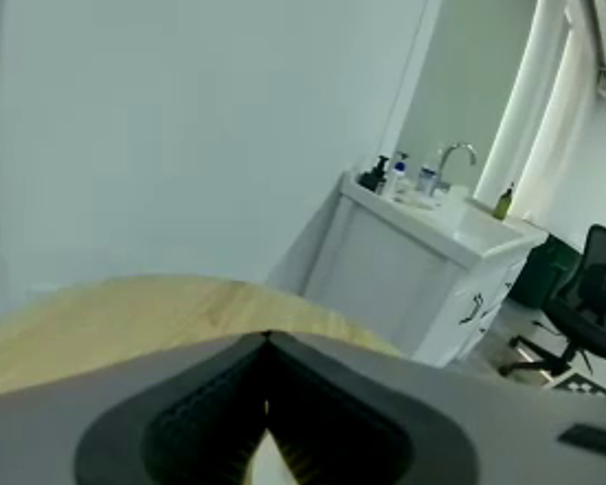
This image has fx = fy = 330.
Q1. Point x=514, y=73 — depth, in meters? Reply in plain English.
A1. Point x=514, y=73 has a depth from the camera of 1.931 meters.

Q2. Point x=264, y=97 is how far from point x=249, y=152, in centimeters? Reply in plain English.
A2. Straight-line distance, point x=249, y=152 to point x=264, y=97: 14.8 centimeters.

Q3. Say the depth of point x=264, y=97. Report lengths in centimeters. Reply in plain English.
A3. The estimated depth of point x=264, y=97 from the camera is 76.1 centimeters.

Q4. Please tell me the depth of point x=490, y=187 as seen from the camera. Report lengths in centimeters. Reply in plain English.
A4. In this image, the depth of point x=490, y=187 is roughly 230.2 centimeters.

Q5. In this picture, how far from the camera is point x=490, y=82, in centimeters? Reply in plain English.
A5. From the viewpoint of this photo, point x=490, y=82 is 171.0 centimeters away.

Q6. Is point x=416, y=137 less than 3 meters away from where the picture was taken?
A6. Yes.

